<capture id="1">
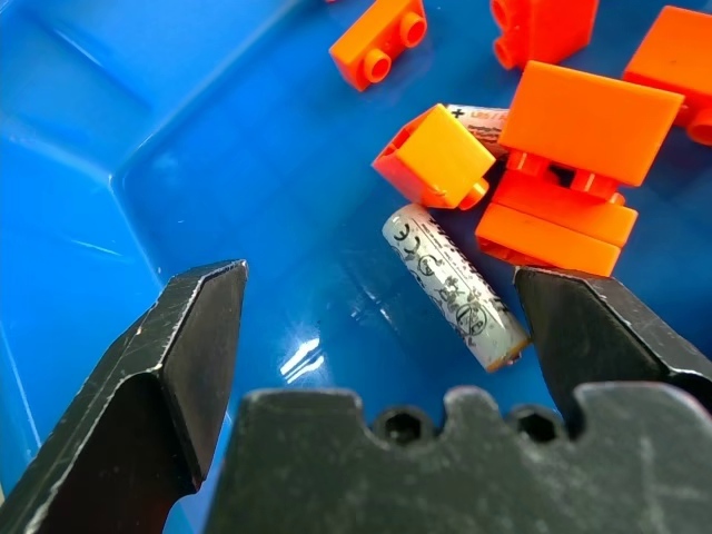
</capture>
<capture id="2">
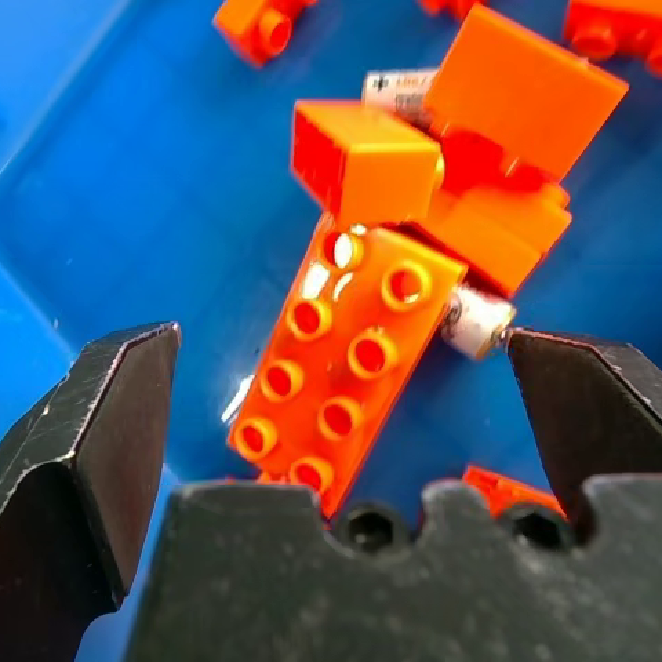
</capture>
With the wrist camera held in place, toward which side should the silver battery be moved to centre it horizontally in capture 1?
left
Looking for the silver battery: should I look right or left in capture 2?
right
